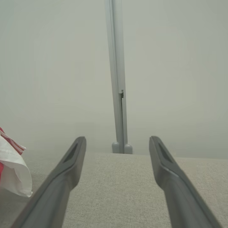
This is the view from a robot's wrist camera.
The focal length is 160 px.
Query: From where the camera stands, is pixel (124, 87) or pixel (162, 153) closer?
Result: Going with pixel (162, 153).
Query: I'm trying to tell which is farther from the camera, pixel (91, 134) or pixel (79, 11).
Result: Pixel (91, 134).
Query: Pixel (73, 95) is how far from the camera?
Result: Roughly 752 millimetres.
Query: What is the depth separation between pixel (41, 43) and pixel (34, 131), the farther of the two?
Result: Estimated 169 millimetres.
